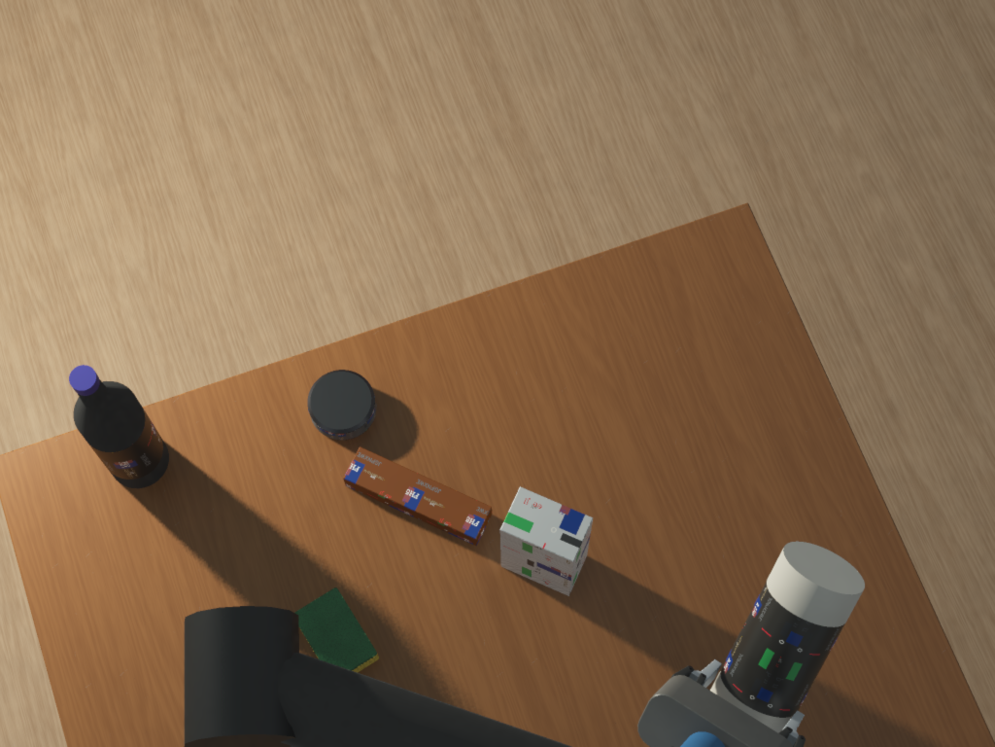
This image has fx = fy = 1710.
How far does the sponge near x=336, y=632 lie from the point of view of this shot? Measure in feet. Say it as you would aloud.

Seven feet.

How far does the bottle near x=118, y=429 lie from the point of view of this shot? Measure in feet. Say it as you would aloud.

Six feet.

How far does the can near x=342, y=405 lie from the point of view of this shot? Measure in feet. Say it as you would aloud.

Seven feet.

How far does point x=750, y=599 lie from the point of view of this shot? Measure in feet. Say it as you would aloud.

Seven feet.

How far does the box near x=544, y=541 lie from the point of view of this shot? Measure in feet. Say it as you would aloud.

Six feet.

How far does point x=354, y=331 lie from the point of view of this shot? Measure in feet. Say it as you would aloud.

Eleven feet.

what depth is point x=349, y=394 at
Measure in feet. Say it as you would aloud.

Seven feet.

What's the z-distance of point x=426, y=505 from the camera? Measure in feet. Say it as you would aloud.

Seven feet.

